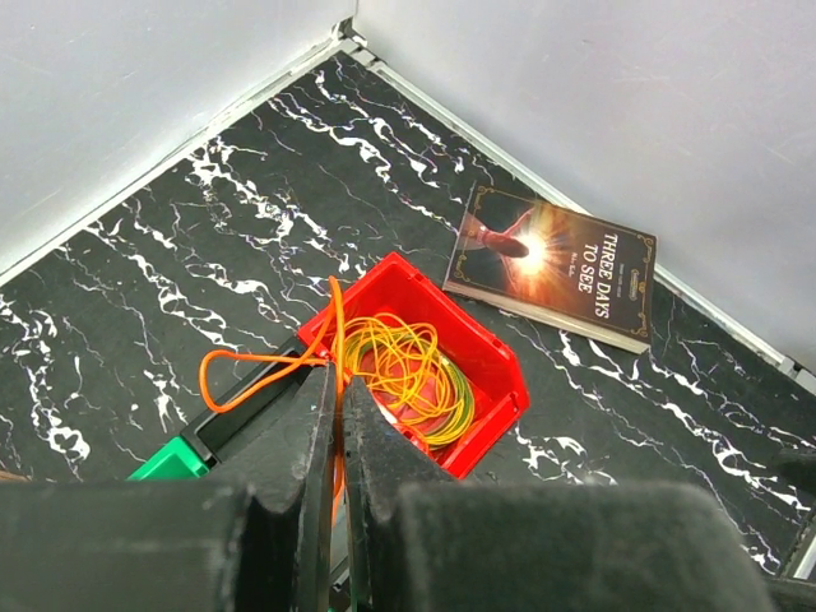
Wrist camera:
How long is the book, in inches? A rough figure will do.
8 inches
